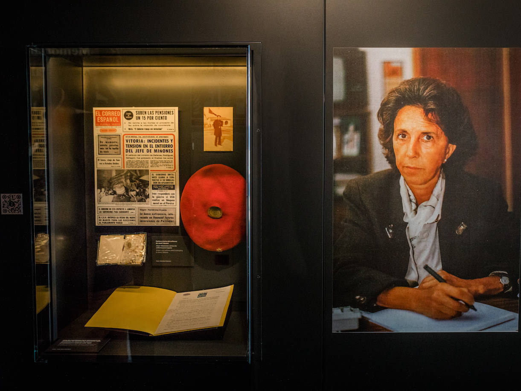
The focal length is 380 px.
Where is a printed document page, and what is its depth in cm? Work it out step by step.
Location: (196, 310)
Opposite edges: (154, 333), (231, 295)
Span in the image = √((231 − 154)² + (333 − 295)²) = 86 px
True span ≈ 27.0 cm
Depth = focal length × true span ÷ span in the image = 380 × 27.0 ÷ 86 = 119.3 cm
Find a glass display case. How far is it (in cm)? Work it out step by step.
Location: (145, 202)
Opposite edges: (143, 48), (147, 357)
Span in the image = √((147 − 143)² + (357 − 48)²) = 309 px
True span ≈ 96.5 cm
Depth = focal length × true span ÷ span in the image = 380 × 96.5 ÷ 309 = 118.7 cm
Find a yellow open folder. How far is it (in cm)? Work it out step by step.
Location: (163, 309)
Opposite edges: (94, 314), (227, 307)
Span in the image = √((227 − 94)² + (314 − 307)²) = 133 px
True span ≈ 42.3 cm
Depth = focal length × true span ÷ span in the image = 380 × 42.3 ÷ 133 = 120.9 cm
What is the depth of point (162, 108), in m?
1.169
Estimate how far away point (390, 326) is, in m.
1.195
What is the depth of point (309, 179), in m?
1.165
